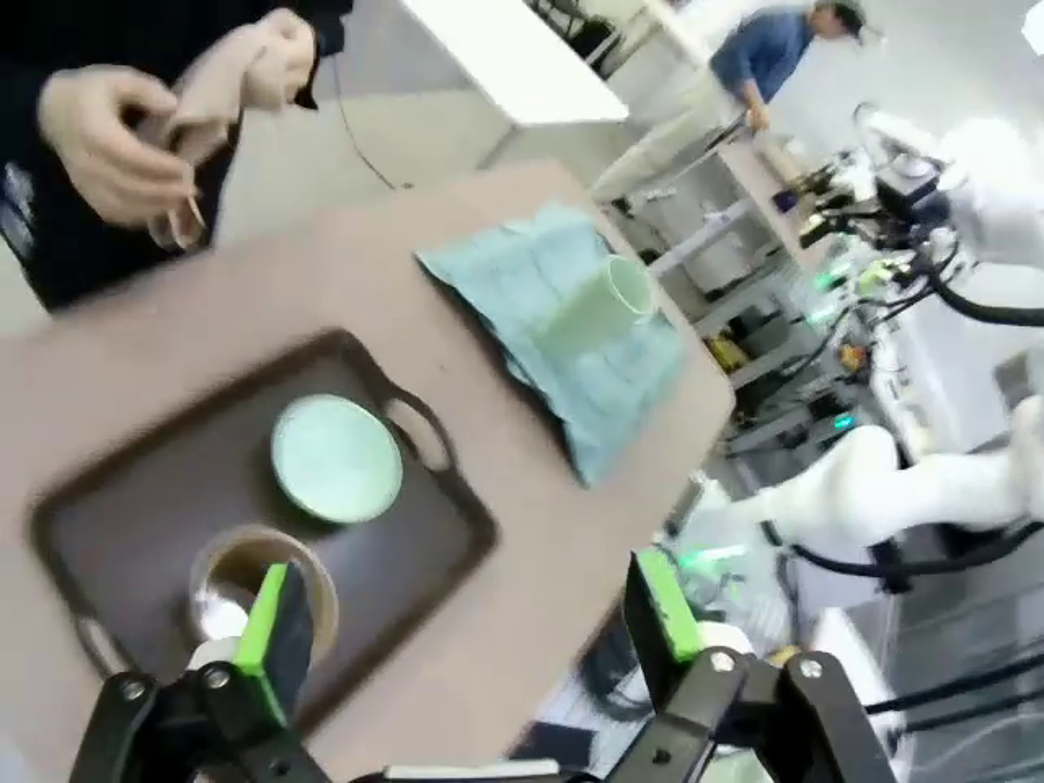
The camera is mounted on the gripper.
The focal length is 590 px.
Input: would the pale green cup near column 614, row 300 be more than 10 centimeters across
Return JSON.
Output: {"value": false}
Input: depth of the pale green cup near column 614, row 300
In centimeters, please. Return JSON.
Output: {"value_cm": 69.8}
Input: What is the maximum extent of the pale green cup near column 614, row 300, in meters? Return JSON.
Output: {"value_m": 0.167}
